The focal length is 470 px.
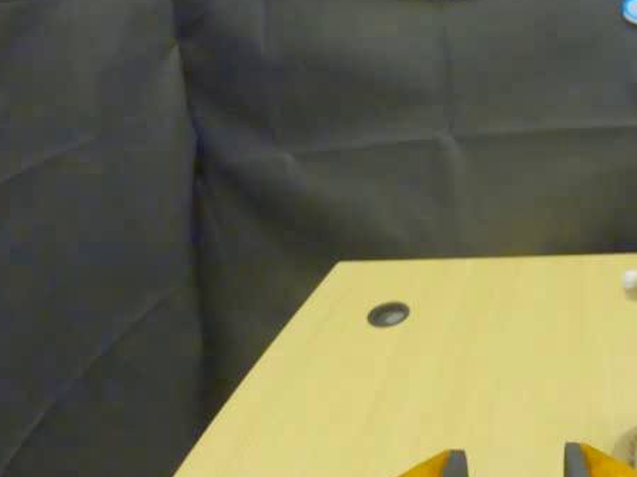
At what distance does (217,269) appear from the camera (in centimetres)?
103.3

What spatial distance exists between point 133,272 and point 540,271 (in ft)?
2.43

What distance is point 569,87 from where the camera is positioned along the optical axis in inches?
21.87

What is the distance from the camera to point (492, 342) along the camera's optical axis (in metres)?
0.49

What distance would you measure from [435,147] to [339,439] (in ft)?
1.66

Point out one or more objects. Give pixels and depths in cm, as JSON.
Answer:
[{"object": "coaster", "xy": [622, 446], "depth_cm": 29.2}]

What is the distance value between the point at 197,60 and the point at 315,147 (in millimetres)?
379

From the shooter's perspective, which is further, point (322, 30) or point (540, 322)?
point (322, 30)

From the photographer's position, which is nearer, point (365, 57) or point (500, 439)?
point (500, 439)

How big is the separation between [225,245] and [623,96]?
0.83 metres

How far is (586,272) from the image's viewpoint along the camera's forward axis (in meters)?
0.56

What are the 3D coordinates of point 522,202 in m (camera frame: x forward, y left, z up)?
(0.650, -0.310, 0.066)

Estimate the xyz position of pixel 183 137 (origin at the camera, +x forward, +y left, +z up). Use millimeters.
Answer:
(939, 307, 237)

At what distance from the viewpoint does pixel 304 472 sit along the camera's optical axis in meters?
0.40

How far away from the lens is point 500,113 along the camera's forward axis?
2.042 ft

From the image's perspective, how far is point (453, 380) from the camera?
0.46 metres

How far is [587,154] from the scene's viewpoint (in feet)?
1.88

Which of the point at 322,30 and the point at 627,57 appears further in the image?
the point at 322,30
